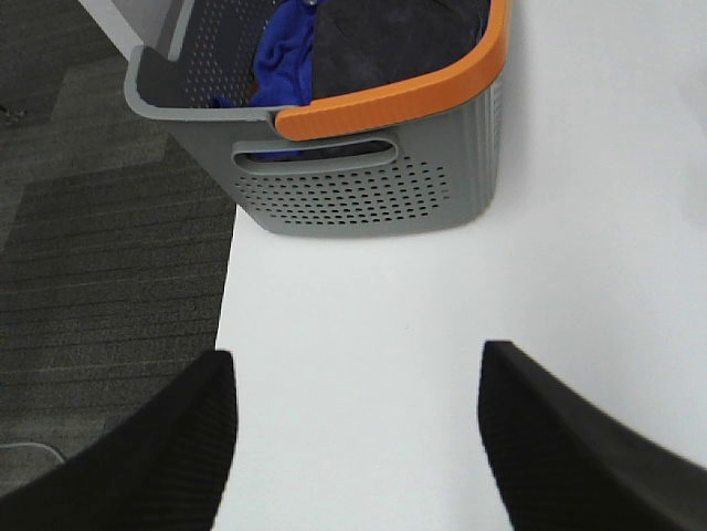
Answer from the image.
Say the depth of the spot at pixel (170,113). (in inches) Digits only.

14.2

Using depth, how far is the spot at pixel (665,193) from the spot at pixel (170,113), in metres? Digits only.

0.386

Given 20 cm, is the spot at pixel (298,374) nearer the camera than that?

No

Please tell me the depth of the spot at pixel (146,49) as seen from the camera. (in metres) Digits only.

0.407

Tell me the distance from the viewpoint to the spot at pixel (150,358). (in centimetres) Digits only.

134.8

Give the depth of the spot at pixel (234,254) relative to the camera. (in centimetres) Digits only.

53.7

